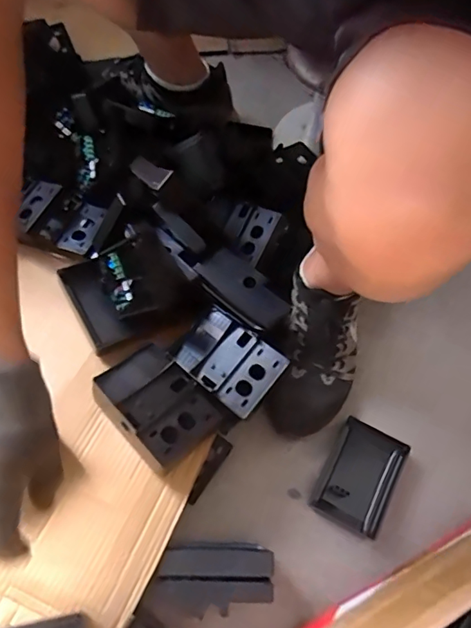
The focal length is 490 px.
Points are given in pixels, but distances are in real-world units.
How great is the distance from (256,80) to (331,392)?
1.971 ft

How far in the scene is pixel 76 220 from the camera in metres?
0.68

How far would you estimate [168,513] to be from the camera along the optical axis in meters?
0.53

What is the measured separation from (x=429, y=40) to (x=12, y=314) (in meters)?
0.29

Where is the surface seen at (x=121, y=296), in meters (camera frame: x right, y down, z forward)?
(-0.141, -0.021, 0.601)

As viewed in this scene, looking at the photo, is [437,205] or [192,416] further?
[192,416]

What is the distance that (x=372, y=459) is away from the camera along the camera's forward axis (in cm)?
63.0

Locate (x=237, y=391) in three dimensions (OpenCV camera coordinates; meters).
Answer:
(0.002, 0.089, 0.559)

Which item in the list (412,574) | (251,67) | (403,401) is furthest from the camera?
(251,67)

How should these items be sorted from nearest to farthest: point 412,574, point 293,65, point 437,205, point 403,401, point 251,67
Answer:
point 437,205, point 412,574, point 293,65, point 403,401, point 251,67

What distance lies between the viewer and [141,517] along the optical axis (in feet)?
1.70

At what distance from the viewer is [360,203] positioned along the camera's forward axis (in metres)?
0.24

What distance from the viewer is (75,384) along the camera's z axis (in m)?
0.58

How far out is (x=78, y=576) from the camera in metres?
0.48

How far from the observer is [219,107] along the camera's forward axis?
30.19 inches

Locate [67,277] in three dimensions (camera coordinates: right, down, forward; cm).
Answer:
(-21.4, -4.7, 62.5)

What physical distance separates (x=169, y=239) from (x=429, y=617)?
0.47 metres

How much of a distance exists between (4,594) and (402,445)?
47.1cm

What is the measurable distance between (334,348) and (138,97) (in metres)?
0.50

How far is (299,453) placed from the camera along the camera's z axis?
648 millimetres

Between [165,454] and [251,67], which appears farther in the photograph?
[251,67]

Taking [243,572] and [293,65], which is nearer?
[243,572]

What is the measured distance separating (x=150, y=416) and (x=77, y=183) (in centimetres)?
36.0
